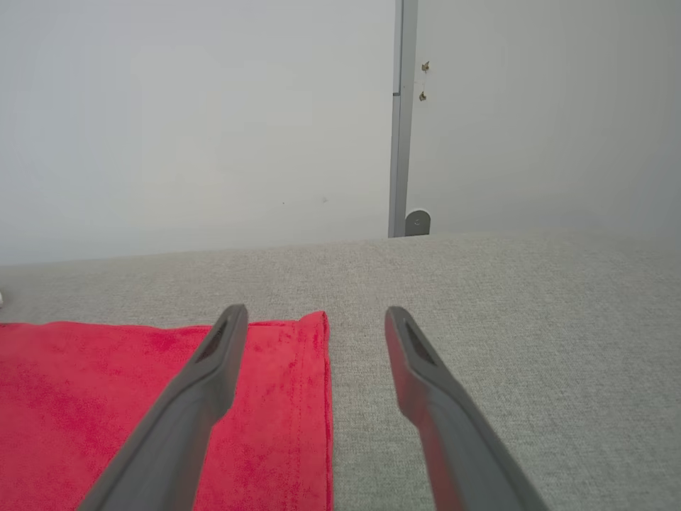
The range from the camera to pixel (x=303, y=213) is 56.1 cm.
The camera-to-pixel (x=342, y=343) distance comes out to 22.0 cm.
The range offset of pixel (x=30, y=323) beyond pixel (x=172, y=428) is 16.4 cm.
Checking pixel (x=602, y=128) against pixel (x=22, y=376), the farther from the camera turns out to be pixel (x=602, y=128).
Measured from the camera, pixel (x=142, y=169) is 50.4 cm away.
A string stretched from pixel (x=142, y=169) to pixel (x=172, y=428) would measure 54.1 cm.
